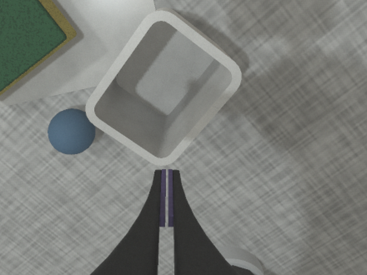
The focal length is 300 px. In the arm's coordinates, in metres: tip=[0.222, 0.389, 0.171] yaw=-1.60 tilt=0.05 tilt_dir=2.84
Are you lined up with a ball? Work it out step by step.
Ball: at (71, 132)
Going straight down, the gripper lands at: (170, 67)
Gap right in the image: about -0.088 m
Gap up in the image: about -0.051 m
Image right, in the arm's axes = (cos(yaw), sin(yaw)) = (cos(-1.60), sin(-1.60)) = (-0.029, -1.000)
Image up, in the arm's axes = (-sin(yaw), cos(yaw)) = (1.000, -0.029)
Move = gap right * image right + gap up * image up = -0.088 * (-0.029, -1.000) + (-0.051) * (1.000, -0.029) = (-0.048, 0.089) m
Target = tip + move = (0.222, 0.389) + (-0.048, 0.089) = (0.174, 0.478) m
Length of the move = sqrt((-0.048)^2 + 0.089^2) = 0.101 m
Lined up (within 0.02 m)? 0.101 >= 0.02, so no
